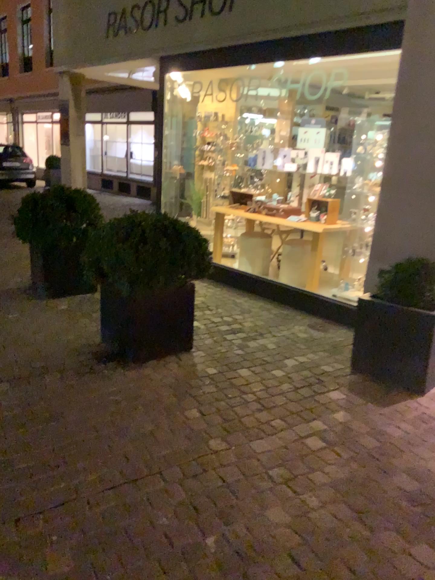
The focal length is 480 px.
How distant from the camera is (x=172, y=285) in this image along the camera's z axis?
3.11m

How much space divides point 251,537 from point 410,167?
9.07 feet

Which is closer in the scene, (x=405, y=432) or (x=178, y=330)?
(x=405, y=432)

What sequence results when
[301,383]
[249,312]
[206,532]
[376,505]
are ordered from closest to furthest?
1. [206,532]
2. [376,505]
3. [301,383]
4. [249,312]

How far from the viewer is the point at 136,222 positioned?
10.2ft

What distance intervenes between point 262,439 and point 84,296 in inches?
109

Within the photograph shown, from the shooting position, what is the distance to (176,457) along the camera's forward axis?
2248 millimetres

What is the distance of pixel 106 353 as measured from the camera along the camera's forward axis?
325 centimetres

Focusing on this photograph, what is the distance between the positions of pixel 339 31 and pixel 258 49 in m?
0.84

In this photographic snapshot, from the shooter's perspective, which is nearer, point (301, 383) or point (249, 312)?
point (301, 383)

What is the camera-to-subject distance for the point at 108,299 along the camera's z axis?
3.11 metres

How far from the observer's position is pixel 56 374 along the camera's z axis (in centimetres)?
304

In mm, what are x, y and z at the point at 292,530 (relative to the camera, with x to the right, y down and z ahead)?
(291, 949, 1837)

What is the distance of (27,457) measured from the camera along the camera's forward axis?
2.20 metres

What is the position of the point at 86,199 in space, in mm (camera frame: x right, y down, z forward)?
(-1233, -796, 4508)

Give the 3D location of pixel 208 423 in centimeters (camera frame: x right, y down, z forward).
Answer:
(-4, 75, 256)

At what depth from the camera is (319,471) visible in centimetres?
219

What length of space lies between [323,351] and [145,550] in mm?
2179

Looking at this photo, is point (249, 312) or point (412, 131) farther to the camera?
point (249, 312)

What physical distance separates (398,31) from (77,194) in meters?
2.98

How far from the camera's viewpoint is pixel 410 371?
2.93 metres

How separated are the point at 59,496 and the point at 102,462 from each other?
26 cm

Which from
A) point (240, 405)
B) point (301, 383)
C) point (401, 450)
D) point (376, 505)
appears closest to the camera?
point (376, 505)
